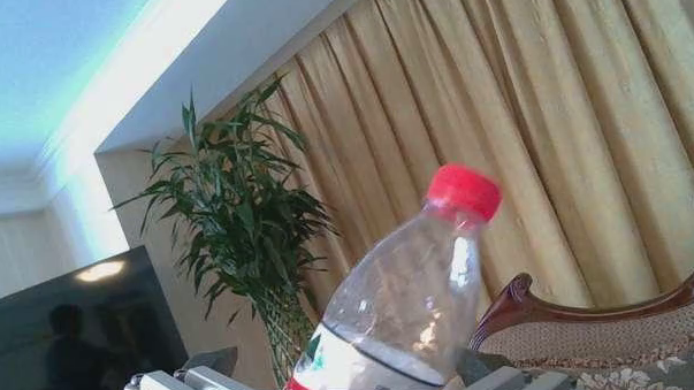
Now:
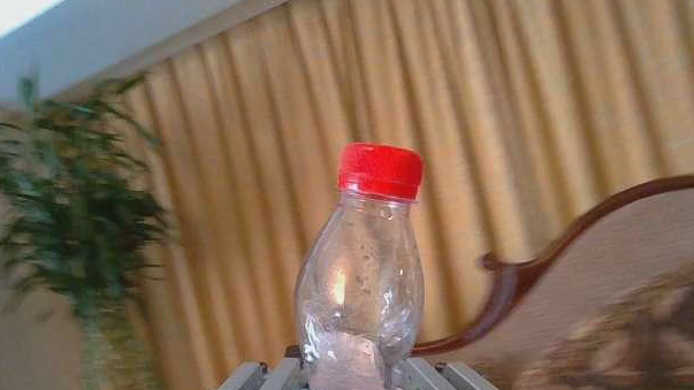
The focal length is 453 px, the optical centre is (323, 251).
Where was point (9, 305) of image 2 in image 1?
[201, 309]
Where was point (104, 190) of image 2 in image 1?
[263, 195]
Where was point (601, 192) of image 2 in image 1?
out of view
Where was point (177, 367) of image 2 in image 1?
hidden
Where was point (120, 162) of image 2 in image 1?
[271, 166]
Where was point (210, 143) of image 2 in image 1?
[348, 128]
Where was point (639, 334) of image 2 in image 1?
out of view
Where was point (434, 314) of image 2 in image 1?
[631, 269]
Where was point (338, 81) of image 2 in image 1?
[475, 29]
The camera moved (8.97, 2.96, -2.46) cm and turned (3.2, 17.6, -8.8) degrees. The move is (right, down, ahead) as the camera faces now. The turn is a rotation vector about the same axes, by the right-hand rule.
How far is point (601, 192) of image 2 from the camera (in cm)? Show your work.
Match in image 1: out of view, so can't triangulate
Depth ~ 184.2 cm
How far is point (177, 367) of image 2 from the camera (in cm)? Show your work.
Match in image 1: hidden, so can't triangulate
Depth ~ 261.6 cm
